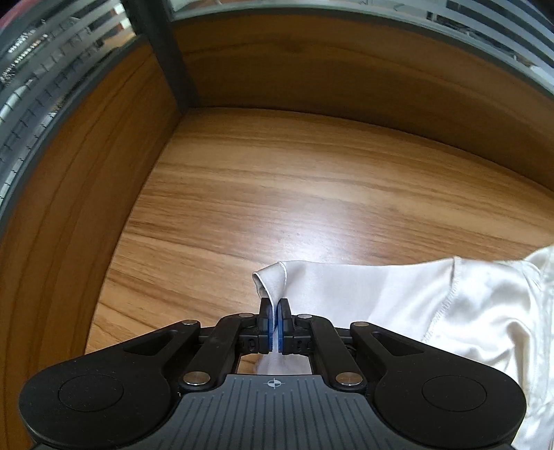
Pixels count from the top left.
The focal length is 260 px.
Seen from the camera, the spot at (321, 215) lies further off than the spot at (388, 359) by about 23.3cm.
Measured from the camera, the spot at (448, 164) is 32.7cm away.
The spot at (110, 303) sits 27.1cm from the camera.
